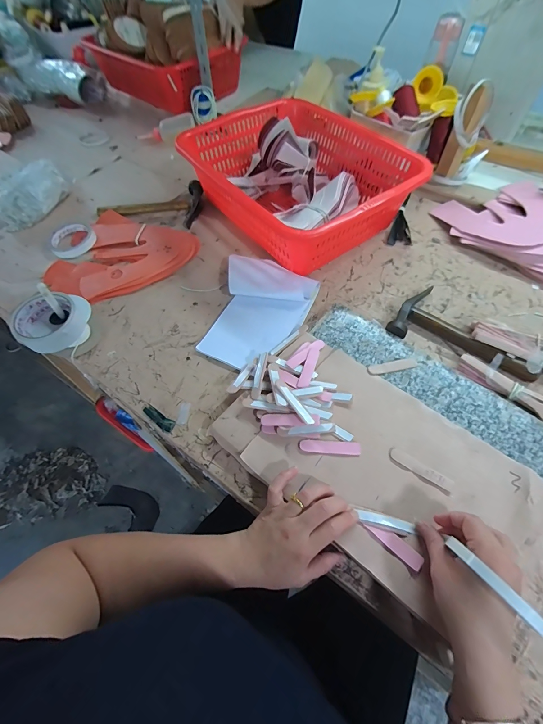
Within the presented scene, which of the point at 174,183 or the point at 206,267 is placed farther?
the point at 174,183

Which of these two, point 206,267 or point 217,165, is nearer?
point 206,267

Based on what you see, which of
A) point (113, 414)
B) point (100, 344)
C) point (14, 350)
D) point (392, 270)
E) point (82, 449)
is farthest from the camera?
point (14, 350)

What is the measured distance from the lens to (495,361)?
18.41 inches

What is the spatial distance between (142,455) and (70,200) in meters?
0.81

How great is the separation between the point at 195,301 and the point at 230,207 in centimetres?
21.2

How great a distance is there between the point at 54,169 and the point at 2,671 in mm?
845

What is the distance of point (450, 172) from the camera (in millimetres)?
693

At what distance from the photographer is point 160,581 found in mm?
336

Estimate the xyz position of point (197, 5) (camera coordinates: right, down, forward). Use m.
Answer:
(-0.161, -0.777, 0.694)

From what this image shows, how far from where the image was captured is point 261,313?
1.801 feet

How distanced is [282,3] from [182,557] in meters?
1.66

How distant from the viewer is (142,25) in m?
0.81

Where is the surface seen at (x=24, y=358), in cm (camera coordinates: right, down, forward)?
(-98.3, -1.5, 126.4)

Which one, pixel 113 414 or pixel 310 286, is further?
pixel 113 414

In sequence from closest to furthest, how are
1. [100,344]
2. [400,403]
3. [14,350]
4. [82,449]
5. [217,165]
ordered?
[400,403], [100,344], [217,165], [82,449], [14,350]

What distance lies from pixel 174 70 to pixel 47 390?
1134 millimetres

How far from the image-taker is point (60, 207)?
706 mm

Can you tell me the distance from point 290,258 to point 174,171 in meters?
0.44

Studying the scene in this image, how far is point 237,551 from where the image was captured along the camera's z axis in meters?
0.35

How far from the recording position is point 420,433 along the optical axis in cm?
42.5

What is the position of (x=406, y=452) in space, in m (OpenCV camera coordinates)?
(0.175, 0.117, 0.411)

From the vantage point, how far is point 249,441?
0.42 meters
